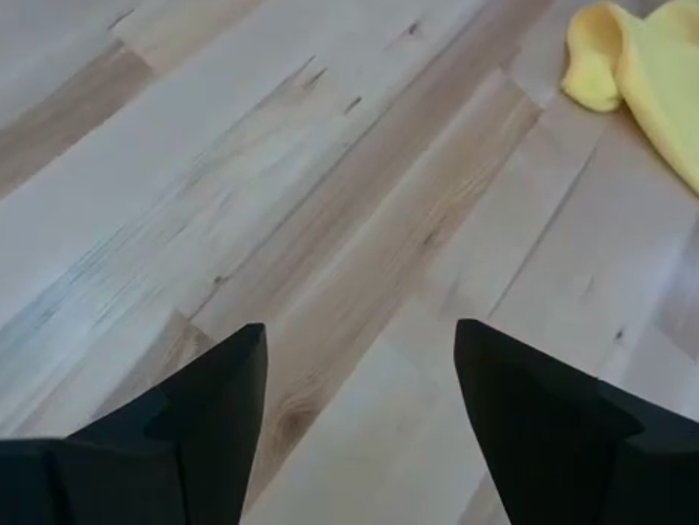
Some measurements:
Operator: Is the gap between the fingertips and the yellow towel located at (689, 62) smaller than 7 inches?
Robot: no
